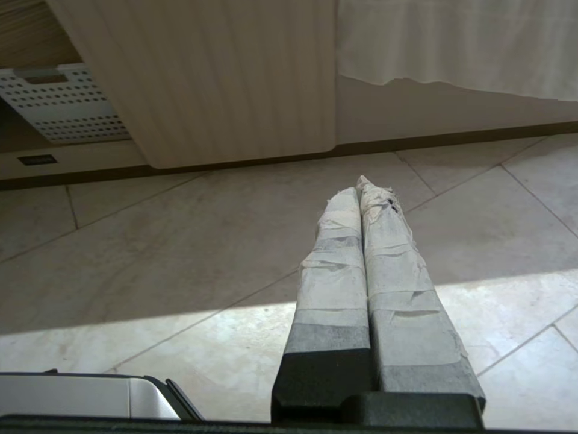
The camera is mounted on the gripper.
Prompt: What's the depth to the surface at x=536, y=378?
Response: 24.7 in

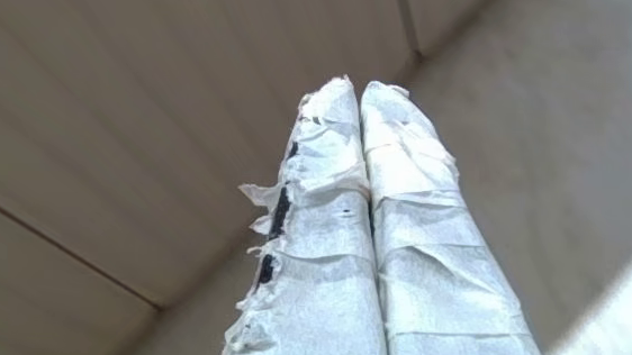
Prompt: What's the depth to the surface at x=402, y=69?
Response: 35.1 in

